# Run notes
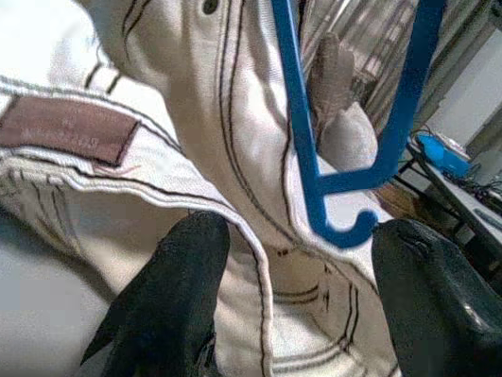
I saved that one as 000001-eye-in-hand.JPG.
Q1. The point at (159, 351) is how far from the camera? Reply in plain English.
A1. Maybe 62 millimetres.

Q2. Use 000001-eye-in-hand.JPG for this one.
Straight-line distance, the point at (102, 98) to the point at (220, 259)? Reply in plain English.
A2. The distance is about 93 millimetres.

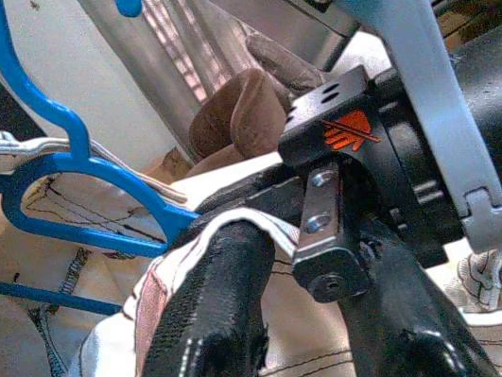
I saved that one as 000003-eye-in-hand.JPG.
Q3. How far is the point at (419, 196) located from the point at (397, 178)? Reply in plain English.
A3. About 8 millimetres.

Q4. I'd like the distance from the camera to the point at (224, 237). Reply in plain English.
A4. Somewhere near 80 millimetres.

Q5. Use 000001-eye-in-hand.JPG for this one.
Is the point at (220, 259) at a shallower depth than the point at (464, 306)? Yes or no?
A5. No.

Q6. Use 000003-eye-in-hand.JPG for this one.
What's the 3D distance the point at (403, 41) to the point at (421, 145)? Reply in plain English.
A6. I'd say 28 millimetres.

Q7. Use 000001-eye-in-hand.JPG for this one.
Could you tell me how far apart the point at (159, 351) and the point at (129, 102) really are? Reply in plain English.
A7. About 114 millimetres, straight-line.

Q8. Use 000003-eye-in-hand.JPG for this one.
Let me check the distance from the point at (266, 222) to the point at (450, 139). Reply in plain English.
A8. About 52 millimetres, straight-line.

